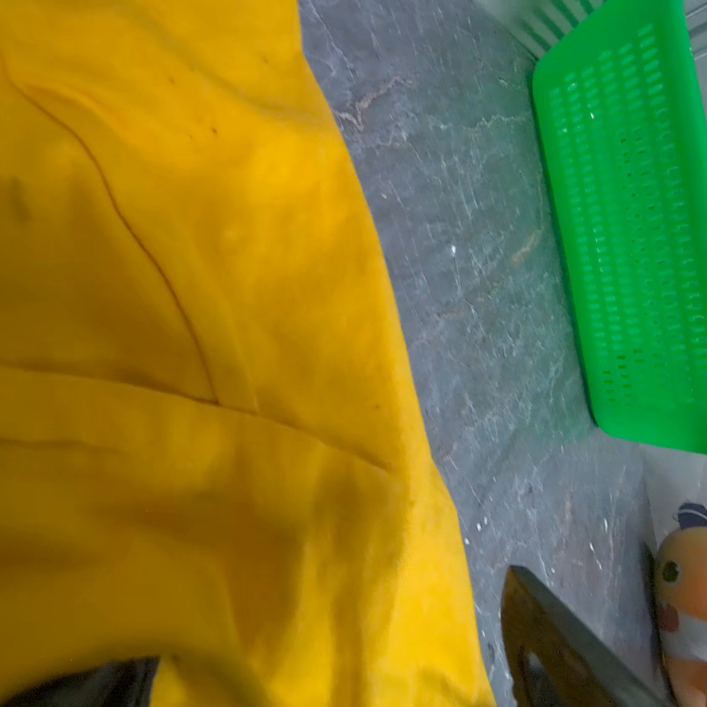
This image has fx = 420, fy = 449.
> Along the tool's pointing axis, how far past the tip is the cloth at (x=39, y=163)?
Around 3.4 cm forward.
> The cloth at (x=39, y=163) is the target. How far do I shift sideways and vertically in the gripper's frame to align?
Move 6.2 cm left and 8.3 cm up.
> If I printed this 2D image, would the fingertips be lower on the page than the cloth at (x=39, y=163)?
Yes.
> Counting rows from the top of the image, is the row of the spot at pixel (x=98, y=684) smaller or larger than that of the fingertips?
The row number is larger for the spot at pixel (x=98, y=684).
